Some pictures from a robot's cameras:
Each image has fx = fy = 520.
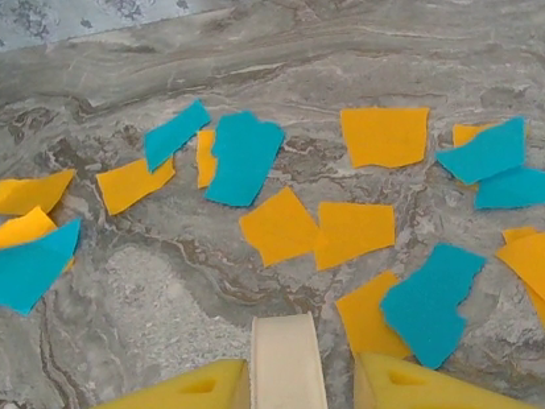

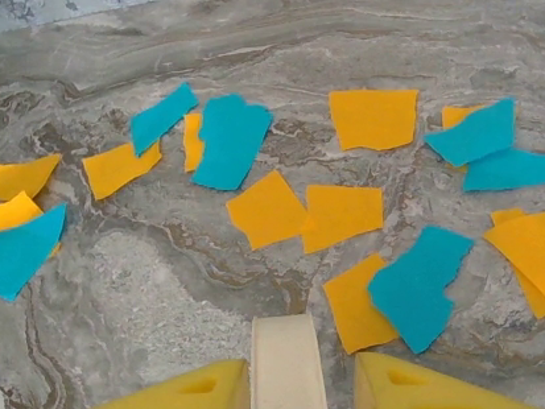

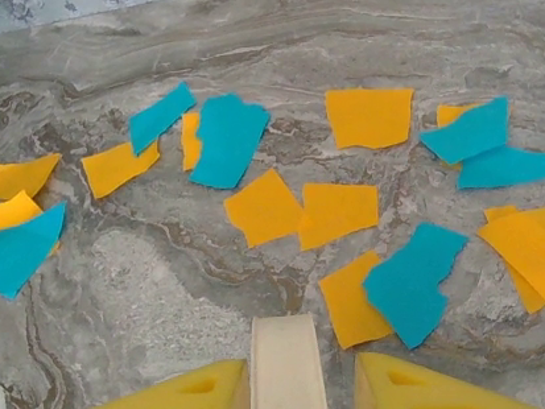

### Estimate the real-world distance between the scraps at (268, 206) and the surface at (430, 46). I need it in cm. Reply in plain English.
approx 18.7 cm

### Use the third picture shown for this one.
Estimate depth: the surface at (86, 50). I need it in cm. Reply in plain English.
It's 53.3 cm away.

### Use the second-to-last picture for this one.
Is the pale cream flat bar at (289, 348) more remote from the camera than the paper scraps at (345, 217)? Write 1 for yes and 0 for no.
0

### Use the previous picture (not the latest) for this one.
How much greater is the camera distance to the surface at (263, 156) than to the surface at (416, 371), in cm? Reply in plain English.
30.0 cm, approximately.

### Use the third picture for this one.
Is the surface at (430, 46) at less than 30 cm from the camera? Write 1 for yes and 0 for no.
0

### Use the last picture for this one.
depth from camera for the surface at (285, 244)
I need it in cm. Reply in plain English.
Maybe 33.8 cm.

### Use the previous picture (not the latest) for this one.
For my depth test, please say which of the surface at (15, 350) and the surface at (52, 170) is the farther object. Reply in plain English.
The surface at (52, 170), I'd say.

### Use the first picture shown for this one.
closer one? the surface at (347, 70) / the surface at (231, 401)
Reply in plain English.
The surface at (231, 401) is closest.

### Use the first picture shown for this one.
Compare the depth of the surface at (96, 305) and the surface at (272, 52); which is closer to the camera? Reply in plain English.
Pretty sure it's the surface at (96, 305).

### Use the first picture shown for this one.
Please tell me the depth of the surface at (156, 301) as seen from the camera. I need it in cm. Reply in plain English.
The surface at (156, 301) sits about 35.1 cm away.

